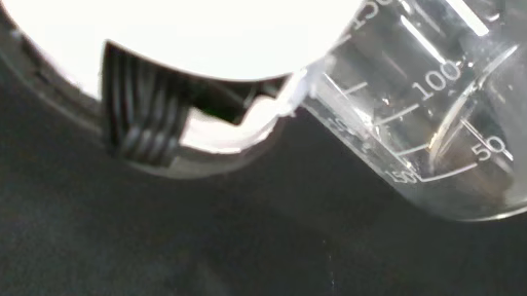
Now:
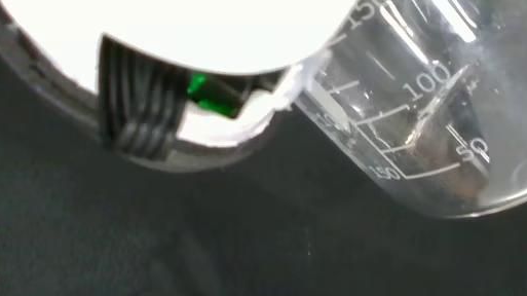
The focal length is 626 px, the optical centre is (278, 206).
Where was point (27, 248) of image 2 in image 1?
[37, 283]
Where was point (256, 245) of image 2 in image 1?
[276, 275]
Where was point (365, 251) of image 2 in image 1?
[393, 279]
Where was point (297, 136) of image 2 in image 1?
[315, 160]
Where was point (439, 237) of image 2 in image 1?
[472, 263]
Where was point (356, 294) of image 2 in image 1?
out of view
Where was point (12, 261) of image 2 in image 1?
out of view
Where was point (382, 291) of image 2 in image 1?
out of view
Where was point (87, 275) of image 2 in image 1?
out of view
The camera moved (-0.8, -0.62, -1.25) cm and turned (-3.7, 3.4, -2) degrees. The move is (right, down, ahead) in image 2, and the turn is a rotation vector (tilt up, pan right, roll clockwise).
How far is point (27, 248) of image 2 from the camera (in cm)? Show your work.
Same point in image 1: (37, 283)
Lens distortion: small
With the camera's turn undone = (37, 283) rotated by (3.7, -3.4, 2) degrees = (-7, 234)
Parallax in x = -7 - 27 = -34 px
Pixels from centre = -7 - 278 = -285 px
Depth = (focal length * move right - pixels from centre * move ahead) / parallax = (626 * (-0.8) - (-285) * (-1.25)) / (-34) = (-500.8 - 356.25) / (-34) = -857.05 / (-34) = 25.2 cm
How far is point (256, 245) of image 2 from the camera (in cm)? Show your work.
Same point in image 1: (276, 275)
Lens distortion: small
With the camera's turn undone = (276, 275) rotated by (3.7, -3.4, 2) degrees = (237, 234)
Parallax in x = 237 - 256 = -19 px
Pixels from centre = 237 - 278 = -41 px
Depth = (focal length * move right - pixels from centre * move ahead) / parallax = (626 * (-0.8) - (-41) * (-1.25)) / (-19) = (-500.8 - 51.25) / (-19) = -552.05 / (-19) = 29.1 cm
